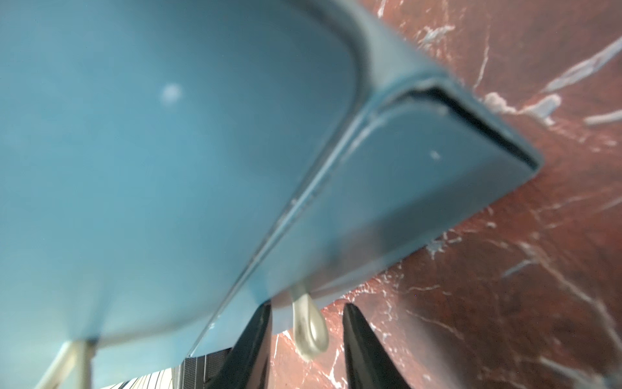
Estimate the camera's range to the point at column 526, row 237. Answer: 7 centimeters.
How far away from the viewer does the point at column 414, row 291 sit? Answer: 10 centimeters.
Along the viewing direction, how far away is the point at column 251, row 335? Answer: 7 centimeters.
